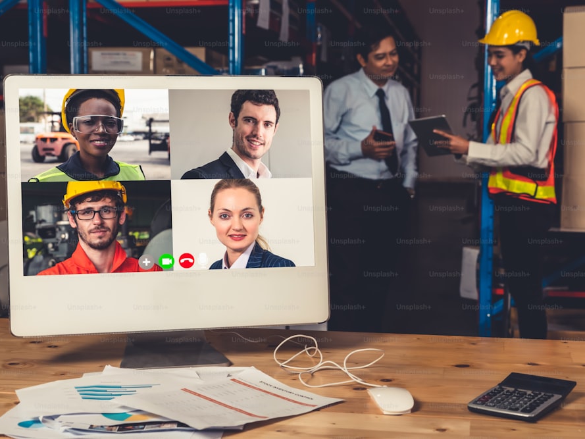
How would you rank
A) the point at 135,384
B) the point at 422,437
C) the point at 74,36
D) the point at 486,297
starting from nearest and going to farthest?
the point at 422,437
the point at 135,384
the point at 74,36
the point at 486,297

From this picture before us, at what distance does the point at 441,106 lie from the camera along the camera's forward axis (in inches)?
482

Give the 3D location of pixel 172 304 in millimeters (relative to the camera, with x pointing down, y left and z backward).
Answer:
(157, 223, -1177)

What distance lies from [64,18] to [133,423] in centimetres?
266

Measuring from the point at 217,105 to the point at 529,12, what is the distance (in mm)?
3045

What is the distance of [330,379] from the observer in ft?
3.70

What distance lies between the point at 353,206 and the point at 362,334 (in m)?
1.88

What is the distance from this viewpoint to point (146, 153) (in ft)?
3.79

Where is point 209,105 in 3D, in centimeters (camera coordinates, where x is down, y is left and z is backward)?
(-21, 15, -119)

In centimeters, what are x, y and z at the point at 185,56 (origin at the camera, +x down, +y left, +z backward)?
(-73, 48, -284)

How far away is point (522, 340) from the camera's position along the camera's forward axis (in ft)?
4.52

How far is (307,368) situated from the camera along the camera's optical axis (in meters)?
1.18

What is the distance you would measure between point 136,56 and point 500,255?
7.33 ft

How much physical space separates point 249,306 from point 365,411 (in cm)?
32

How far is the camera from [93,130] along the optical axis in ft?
3.79

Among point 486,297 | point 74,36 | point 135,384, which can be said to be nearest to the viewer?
point 135,384

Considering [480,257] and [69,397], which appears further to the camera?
[480,257]

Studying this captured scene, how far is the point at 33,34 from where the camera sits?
2.60 m

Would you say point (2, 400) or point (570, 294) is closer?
point (2, 400)

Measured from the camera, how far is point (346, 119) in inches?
130

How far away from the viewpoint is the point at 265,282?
47.3 inches

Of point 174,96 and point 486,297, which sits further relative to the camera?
point 486,297

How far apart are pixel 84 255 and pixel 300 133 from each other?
459mm
